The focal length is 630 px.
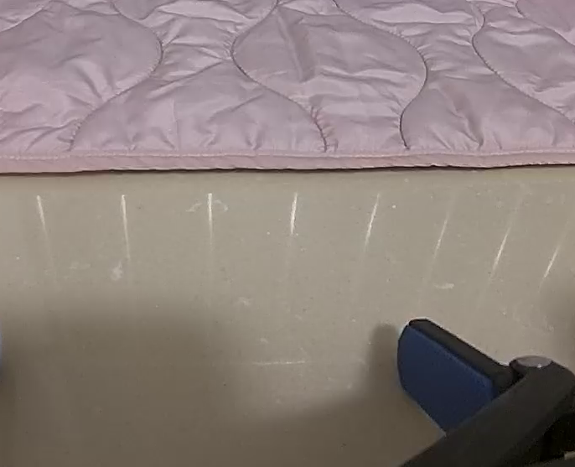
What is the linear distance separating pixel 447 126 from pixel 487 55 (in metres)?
0.080

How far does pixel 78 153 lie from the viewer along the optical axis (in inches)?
8.09

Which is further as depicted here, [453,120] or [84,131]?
[453,120]

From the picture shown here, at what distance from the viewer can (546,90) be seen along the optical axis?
0.889ft

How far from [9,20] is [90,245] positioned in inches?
6.25

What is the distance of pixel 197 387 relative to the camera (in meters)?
0.153

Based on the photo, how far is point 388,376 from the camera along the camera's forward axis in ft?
0.527

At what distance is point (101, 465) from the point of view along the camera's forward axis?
133 millimetres

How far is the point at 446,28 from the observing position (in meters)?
0.311

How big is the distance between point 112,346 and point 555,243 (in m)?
0.148

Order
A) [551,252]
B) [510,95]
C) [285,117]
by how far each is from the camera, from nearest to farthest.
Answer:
1. [551,252]
2. [285,117]
3. [510,95]

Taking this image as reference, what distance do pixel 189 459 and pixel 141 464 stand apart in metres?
0.011

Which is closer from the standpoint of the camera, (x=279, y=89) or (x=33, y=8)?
(x=279, y=89)

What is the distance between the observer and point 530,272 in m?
0.194

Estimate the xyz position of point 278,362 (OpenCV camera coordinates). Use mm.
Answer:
(-2, 33, 161)

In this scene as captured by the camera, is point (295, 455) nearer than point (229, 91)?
Yes

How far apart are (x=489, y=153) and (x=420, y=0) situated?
0.147 meters

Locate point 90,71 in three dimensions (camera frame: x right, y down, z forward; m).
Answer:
(-0.080, -0.066, 0.242)

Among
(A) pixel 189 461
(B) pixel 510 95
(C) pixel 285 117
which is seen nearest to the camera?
(A) pixel 189 461

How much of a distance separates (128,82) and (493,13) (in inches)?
8.58

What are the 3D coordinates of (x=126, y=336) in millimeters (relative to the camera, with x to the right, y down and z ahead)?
(-42, 28, 161)

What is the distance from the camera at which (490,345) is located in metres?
0.171

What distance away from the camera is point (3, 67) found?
23.9 cm
